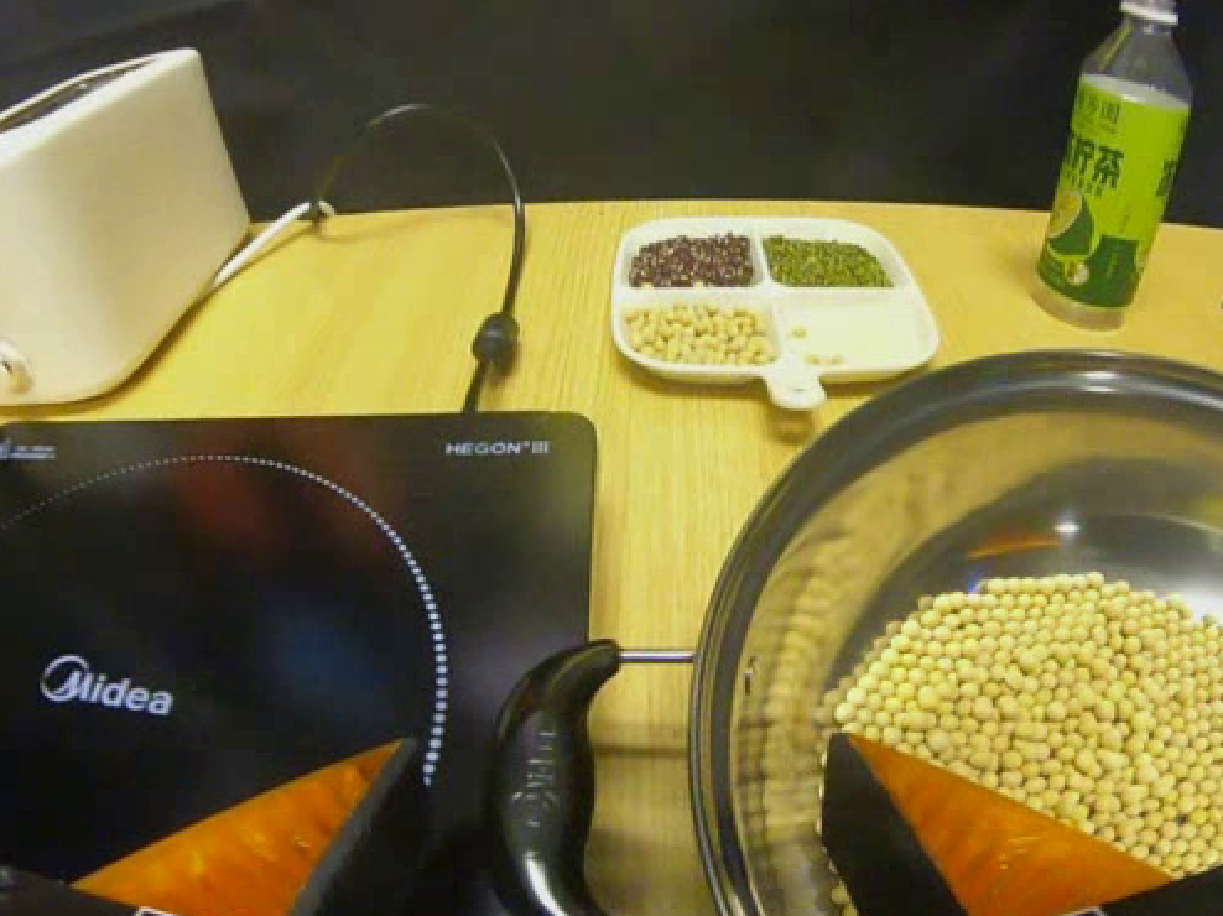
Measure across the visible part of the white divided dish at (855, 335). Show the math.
Real span ≈ 15.7 cm
Opposite edges: (610, 309), (931, 317)
Apparent span = √((931 − 610)² + (317 − 309)²) = 321 px
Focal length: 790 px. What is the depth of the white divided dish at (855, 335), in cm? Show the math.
Depth = focal length × real span / apparent span = 790 × 15.7 / 321 = 38.6 cm
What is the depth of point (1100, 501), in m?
0.237
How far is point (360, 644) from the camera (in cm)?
18.3
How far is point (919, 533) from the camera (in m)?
0.226
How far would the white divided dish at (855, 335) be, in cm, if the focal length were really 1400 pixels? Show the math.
Depth = focal length × real span / apparent span = 1400 × 15.7 / 321 = 68.5 cm
